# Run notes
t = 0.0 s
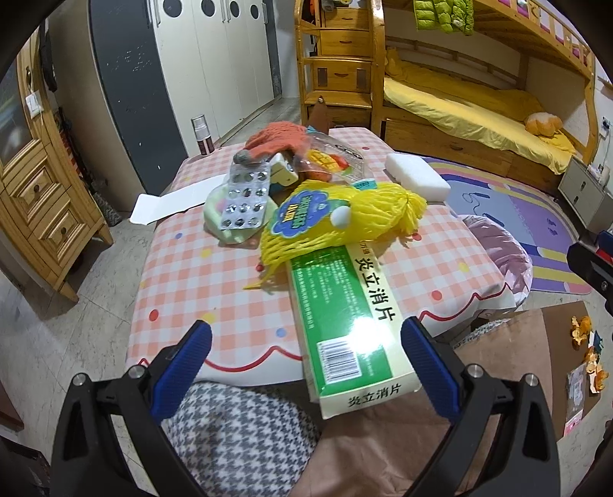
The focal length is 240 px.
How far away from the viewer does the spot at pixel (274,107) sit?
Somewhere near 80.5 in.

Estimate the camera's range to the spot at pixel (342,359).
That's 6.2 in.

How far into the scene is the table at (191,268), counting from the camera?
10.1 in or so.

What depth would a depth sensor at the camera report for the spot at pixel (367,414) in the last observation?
7.5 in, roughly.

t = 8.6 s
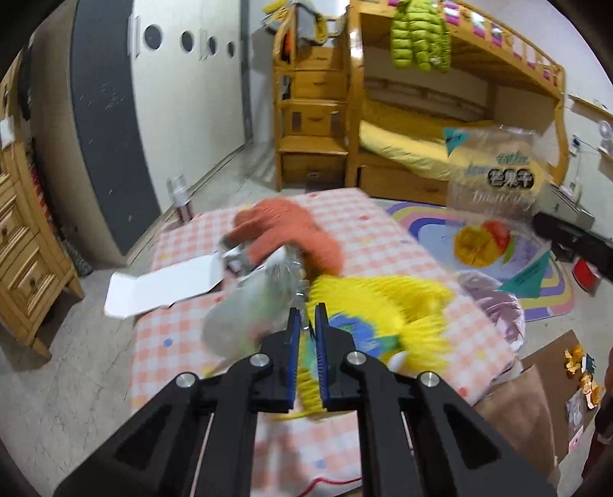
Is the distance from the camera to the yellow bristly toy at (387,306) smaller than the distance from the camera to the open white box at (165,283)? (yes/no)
yes

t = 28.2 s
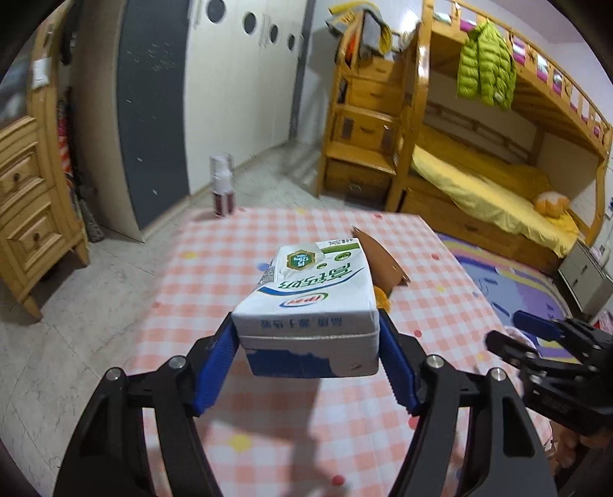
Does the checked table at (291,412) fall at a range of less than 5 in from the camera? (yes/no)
no

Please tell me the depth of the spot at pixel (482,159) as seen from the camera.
That's 68.1 in.

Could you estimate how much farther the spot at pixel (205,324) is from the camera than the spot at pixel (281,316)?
4.3 in, approximately.

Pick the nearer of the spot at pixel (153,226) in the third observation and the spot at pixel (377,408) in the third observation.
Looks like the spot at pixel (377,408) in the third observation.

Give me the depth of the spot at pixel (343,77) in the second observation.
Looks like 57.7 in.

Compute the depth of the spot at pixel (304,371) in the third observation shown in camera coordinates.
About 3.9 in from the camera.

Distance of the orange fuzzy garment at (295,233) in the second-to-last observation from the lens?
It's about 10.2 in away.

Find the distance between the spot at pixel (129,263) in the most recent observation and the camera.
It's roughly 31.0 in from the lens.

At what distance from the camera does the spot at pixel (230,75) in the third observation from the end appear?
About 51.4 in from the camera.

